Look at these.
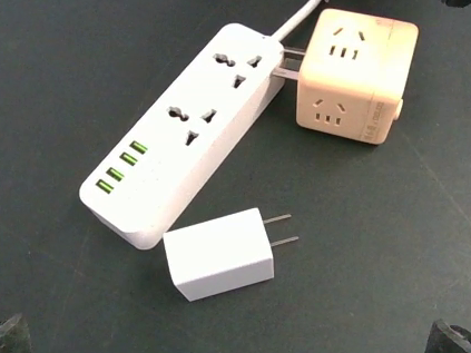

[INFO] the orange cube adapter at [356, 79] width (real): 2.3 in
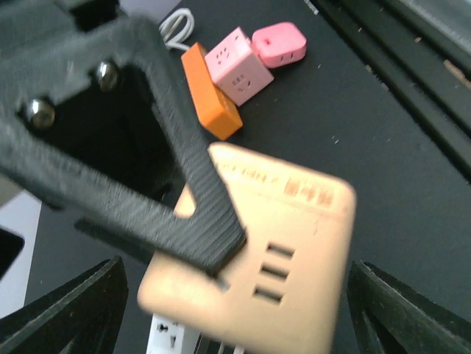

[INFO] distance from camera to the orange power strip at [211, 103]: 13.3 in
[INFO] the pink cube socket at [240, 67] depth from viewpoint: 13.6 in
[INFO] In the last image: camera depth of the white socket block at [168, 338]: 11.2 in
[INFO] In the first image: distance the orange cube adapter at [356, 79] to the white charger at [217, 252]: 4.7 in
